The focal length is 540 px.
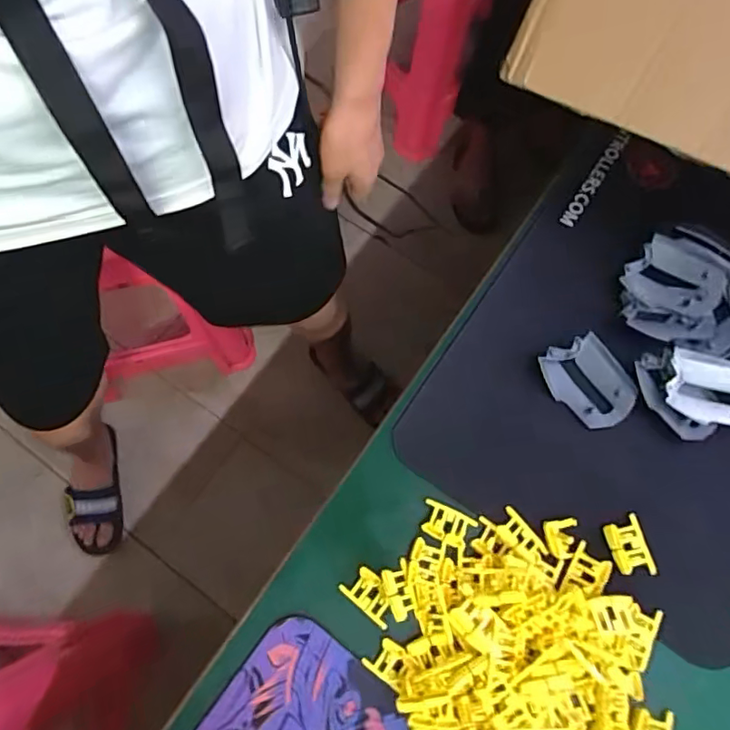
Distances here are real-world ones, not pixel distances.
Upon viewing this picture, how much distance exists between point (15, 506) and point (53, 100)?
3.674 feet

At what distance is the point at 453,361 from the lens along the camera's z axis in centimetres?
50.8

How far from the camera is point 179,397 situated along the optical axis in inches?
47.98

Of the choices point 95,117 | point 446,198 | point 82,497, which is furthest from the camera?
point 446,198

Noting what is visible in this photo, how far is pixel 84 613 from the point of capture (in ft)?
3.316

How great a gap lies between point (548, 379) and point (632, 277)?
0.446 feet

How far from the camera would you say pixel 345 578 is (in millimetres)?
426

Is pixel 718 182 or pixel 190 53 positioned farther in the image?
pixel 718 182

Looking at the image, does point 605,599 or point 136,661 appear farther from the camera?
point 136,661

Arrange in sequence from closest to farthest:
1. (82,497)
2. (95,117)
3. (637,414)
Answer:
(95,117) → (637,414) → (82,497)

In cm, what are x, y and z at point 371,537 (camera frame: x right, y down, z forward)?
(0.4, 13.9, 43.9)

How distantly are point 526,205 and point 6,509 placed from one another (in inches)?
53.48

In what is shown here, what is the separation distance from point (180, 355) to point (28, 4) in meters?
0.884

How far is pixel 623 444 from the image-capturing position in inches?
18.61

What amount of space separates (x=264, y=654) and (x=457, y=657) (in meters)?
0.142

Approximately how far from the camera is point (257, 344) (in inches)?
50.37

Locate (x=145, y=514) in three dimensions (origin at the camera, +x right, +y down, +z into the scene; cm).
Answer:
(-48.2, 32.7, 115.0)

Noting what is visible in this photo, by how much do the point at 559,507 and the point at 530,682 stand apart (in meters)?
0.132

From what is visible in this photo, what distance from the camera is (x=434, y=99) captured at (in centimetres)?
137.1

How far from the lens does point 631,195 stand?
24.01 inches

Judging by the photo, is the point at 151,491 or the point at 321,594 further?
the point at 151,491

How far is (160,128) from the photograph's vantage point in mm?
344

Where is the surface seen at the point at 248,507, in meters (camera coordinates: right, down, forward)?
(-0.235, 0.284, 1.067)
